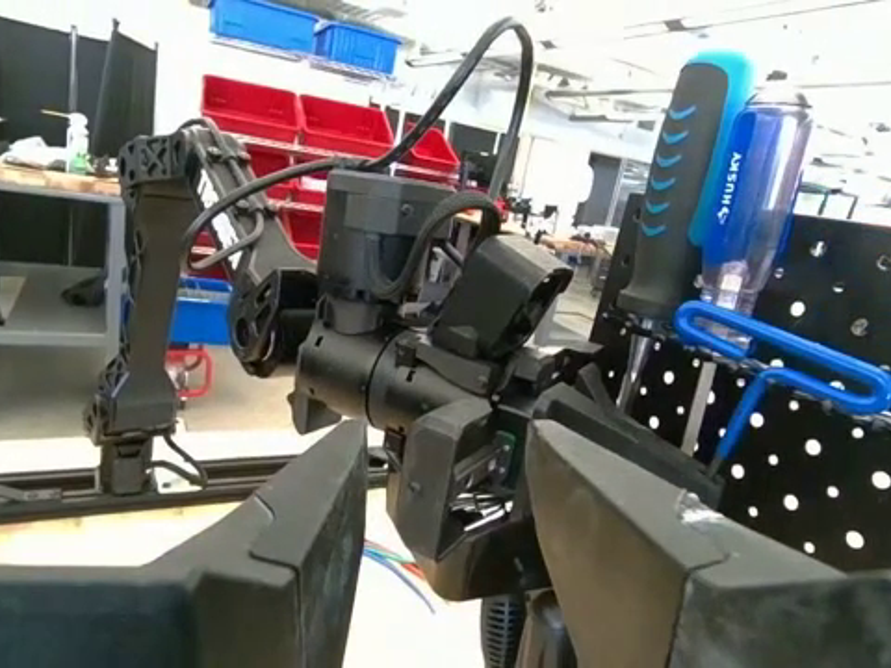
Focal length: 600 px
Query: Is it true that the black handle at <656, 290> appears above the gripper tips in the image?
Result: Yes
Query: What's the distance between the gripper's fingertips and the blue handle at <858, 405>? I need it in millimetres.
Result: About 174 millimetres
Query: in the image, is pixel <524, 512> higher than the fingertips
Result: No
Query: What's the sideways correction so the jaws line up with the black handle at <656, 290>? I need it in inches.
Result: Right: 4.4 inches
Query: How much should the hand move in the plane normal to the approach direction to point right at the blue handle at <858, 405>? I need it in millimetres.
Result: Right: 148 millimetres; down: 37 millimetres
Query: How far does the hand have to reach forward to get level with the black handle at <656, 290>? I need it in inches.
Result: About 6.5 inches
